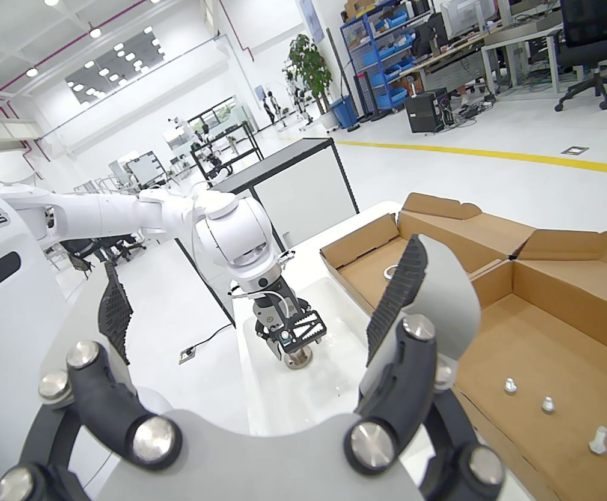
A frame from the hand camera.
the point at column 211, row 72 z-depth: 5.89 m
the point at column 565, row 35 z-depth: 2.59 m
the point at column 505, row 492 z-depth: 0.30 m
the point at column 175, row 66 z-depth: 5.68 m
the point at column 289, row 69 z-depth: 6.01 m
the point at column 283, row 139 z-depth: 5.59 m
